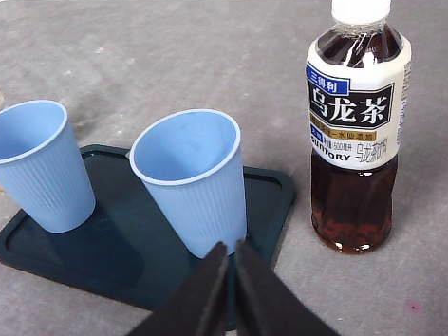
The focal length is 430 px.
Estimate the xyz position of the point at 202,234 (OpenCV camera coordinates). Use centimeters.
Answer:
(-1.6, 5.0, 32.7)

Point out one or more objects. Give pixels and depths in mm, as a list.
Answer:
- dark tray [51,252]: 399 mm
- dark tea bottle [358,125]: 248 mm

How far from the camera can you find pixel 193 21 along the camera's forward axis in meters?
0.697

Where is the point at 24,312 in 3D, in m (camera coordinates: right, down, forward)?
(-0.165, 0.120, 0.363)

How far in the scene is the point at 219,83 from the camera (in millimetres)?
556

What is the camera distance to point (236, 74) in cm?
56.2

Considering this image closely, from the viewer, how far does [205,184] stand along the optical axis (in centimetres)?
28.6

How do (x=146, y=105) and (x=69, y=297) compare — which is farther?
(x=146, y=105)

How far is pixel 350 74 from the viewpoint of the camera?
0.226m

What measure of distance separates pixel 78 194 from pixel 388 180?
26.9 centimetres

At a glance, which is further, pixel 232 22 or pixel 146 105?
pixel 232 22

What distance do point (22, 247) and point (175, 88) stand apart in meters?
0.268

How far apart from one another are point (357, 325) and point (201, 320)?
0.844ft

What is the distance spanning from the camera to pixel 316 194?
323 millimetres

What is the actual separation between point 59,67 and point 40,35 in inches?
5.84

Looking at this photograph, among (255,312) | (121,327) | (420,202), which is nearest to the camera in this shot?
(255,312)

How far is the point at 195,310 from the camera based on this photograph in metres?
0.085

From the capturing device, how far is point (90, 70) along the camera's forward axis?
0.642 m
